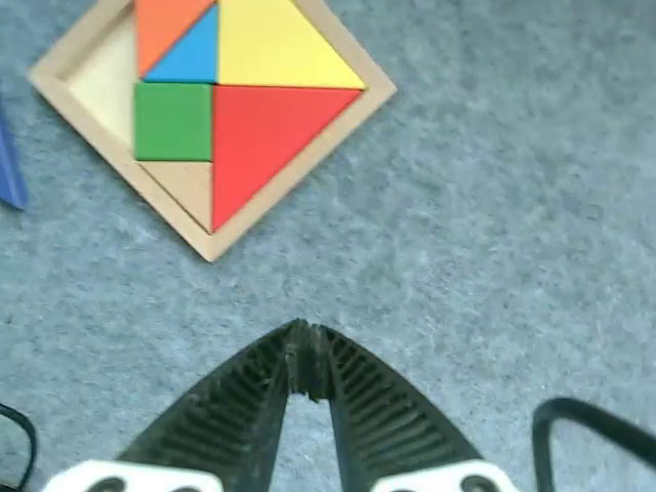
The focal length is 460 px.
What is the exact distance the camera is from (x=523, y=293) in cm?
23.8

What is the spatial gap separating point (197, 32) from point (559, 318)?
224 millimetres

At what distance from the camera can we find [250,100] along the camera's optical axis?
0.698 feet

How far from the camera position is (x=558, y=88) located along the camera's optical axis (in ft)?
0.734

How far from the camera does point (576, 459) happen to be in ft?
0.824

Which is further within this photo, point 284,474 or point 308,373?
point 284,474

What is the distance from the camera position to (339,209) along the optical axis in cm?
23.0

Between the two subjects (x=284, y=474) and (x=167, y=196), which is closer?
(x=167, y=196)

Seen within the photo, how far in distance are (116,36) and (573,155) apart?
225mm

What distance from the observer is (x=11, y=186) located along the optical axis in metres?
0.218

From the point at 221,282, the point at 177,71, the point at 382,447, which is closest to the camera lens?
the point at 382,447

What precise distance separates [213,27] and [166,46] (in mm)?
23

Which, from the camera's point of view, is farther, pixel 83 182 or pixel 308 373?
pixel 83 182

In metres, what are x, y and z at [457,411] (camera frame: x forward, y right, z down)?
(0.246, 0.063, 0.087)

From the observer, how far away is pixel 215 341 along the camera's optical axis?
0.236 metres

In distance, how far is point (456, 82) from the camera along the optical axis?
0.223 meters

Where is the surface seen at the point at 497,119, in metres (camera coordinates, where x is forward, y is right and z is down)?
(0.225, 0.077, -0.062)

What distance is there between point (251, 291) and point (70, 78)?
130 millimetres

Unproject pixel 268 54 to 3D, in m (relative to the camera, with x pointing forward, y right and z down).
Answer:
(0.210, -0.033, -0.087)

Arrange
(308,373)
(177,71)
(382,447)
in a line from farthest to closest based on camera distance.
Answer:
(177,71) → (308,373) → (382,447)

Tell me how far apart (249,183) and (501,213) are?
12.5 centimetres

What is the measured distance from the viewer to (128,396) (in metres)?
0.238

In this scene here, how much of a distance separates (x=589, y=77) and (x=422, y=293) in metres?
0.132
